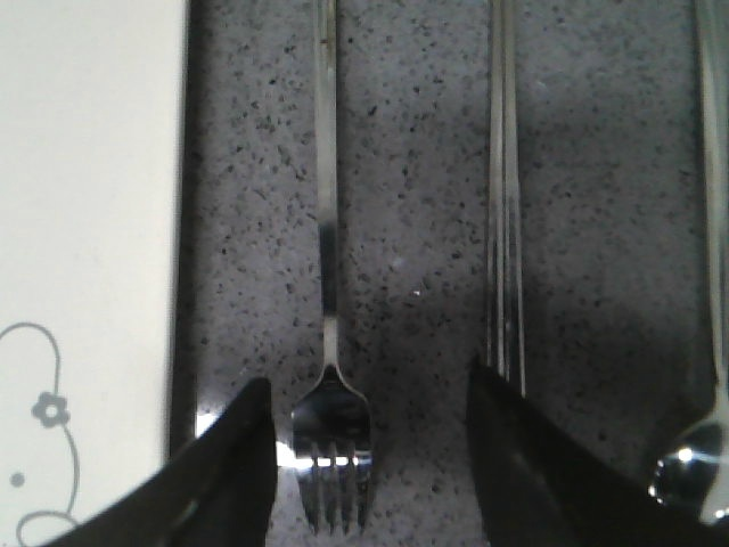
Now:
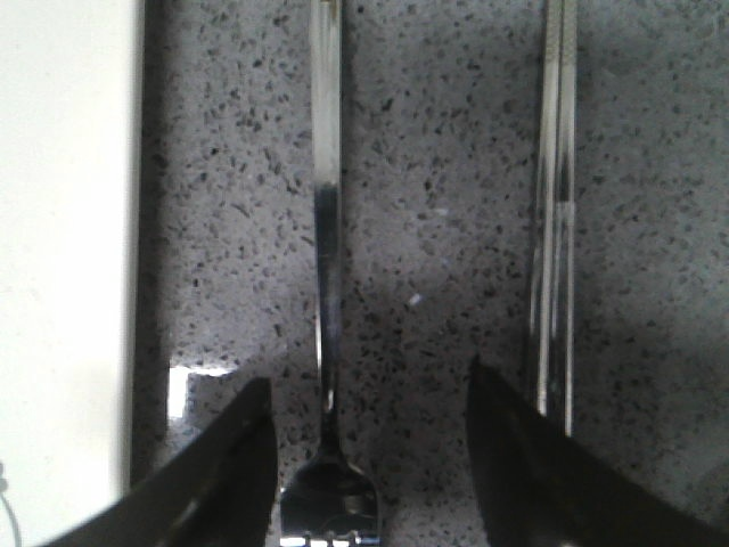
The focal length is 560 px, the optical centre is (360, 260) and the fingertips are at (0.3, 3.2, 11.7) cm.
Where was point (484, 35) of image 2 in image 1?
[445, 57]
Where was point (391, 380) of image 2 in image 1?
[380, 327]
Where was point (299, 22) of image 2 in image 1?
[303, 50]
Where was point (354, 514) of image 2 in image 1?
[353, 433]
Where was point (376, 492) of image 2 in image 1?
[369, 415]
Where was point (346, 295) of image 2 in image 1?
[343, 259]
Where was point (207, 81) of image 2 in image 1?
[234, 95]
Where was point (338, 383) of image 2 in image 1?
[337, 329]
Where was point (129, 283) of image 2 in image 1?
[172, 258]
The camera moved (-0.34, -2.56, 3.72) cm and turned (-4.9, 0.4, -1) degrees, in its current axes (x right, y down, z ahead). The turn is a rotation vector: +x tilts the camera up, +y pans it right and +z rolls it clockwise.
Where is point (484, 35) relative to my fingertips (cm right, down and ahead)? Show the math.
In image 1: (445, 57)
Lens distortion: small
Corrected for the turn = (445, 57) rotated by (4.9, -0.4, 1) degrees = (448, 3)
Parallax in x = 448 − 484 = -36 px
Pixels from centre = 448 − 360 = 88 px
Depth = (focal length × move right − pixels from centre × move ahead) ÷ parallax = (560 × (-0.34) − 88 × 3.72) ÷ (-36) = (-190.4 − 327.36) ÷ (-36) = -517.76 ÷ (-36) = 14.4 cm
Right of the camera = (x − centre x) × depth ÷ focal length = (484 − 360) × 14.4 ÷ 560 = 3.2 cm
Down from the camera = (y − centre y) × depth ÷ focal length = (35 − 260) × 14.4 ÷ 560 = -5.8 cm
Offset = (right, down, depth) − fingertips = (3.2, -5.8, 14.4) − (0.3, 3.2, 11.7) = (2.9, -9.0, 2.7) cm
Between the fingers? no
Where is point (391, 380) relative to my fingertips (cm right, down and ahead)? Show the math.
In image 1: (380, 327)
Lens distortion: small
Corrected for the turn = (380, 327) rotated by (4.9, -0.4, 1) degrees = (375, 279)
Parallax in y = 279 − 380 = -101 px
Pixels from centre = 279 − 260 = 19 px
Depth = (focal length × move down − pixels from centre × move ahead) ÷ parallax = (560 × (-2.56) − 19 × 3.72) ÷ (-101) = (-1433.6 − 70.68) ÷ (-101) = -1504.28 ÷ (-101) = 14.9 cm
Right of the camera = (x − centre x) × depth ÷ focal length = (391 − 360) × 14.9 ÷ 560 = 0.8 cm
Down from the camera = (y − centre y) × depth ÷ focal length = (380 − 260) × 14.9 ÷ 560 = 3.2 cm
Offset = (right, down, depth) − fingertips = (0.8, 3.2, 14.9) − (0.3, 3.2, 11.7) = (0.5, 0.0, 3.2) cm
Between the fingers? no
